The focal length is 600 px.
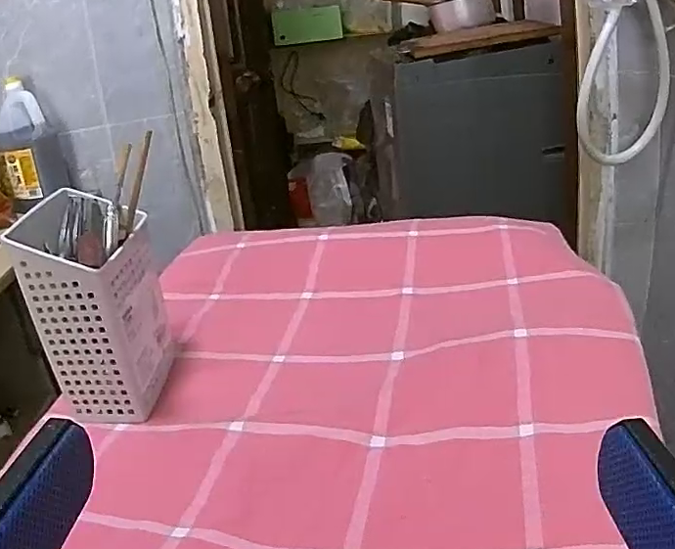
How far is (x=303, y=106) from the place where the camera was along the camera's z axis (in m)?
2.245

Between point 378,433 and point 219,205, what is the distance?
2.546 feet

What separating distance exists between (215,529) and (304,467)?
0.249ft

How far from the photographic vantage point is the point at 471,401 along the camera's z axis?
1.367ft

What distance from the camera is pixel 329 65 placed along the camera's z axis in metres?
2.167

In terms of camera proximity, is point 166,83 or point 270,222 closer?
point 166,83

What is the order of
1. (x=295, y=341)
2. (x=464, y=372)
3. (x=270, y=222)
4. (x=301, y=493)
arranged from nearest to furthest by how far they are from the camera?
1. (x=301, y=493)
2. (x=464, y=372)
3. (x=295, y=341)
4. (x=270, y=222)

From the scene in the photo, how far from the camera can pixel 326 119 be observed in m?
2.263

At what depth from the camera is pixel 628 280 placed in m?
1.126

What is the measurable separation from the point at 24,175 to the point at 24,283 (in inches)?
26.86

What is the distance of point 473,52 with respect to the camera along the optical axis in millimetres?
1324

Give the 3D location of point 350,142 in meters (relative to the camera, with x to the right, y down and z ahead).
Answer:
(0.049, -0.490, 2.204)

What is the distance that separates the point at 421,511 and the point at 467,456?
54 mm

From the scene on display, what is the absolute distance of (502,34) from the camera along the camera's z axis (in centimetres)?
132.9

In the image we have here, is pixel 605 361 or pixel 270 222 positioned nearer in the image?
pixel 605 361

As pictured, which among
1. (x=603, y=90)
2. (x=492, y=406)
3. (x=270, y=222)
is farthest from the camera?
(x=270, y=222)

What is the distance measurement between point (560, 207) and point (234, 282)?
3.559ft

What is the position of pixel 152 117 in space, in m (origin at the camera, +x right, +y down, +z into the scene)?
(-0.335, -0.280, 1.025)

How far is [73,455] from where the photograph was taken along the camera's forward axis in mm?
101

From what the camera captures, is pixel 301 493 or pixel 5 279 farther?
pixel 5 279

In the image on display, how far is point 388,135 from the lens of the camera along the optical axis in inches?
60.03

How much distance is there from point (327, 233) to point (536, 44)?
928mm

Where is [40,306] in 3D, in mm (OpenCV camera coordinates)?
(-221, 25, 411)
